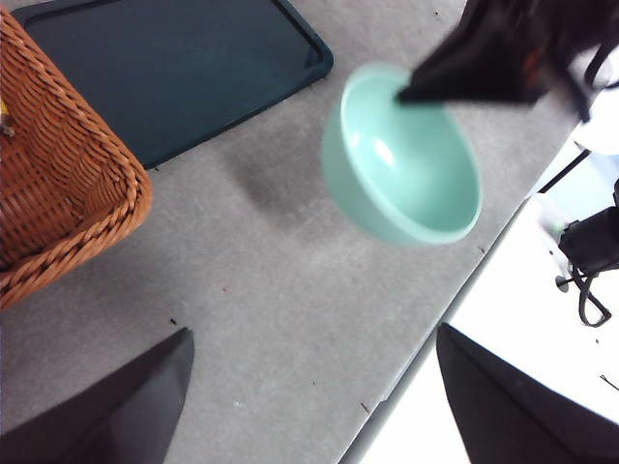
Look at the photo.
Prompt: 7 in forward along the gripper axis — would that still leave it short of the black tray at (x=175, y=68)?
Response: Yes

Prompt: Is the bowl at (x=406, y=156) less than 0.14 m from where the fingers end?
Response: No

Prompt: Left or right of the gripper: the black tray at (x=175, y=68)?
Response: Left

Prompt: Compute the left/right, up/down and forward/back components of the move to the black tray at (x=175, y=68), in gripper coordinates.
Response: Left 5.0 in; up 2.8 in; forward 12.2 in

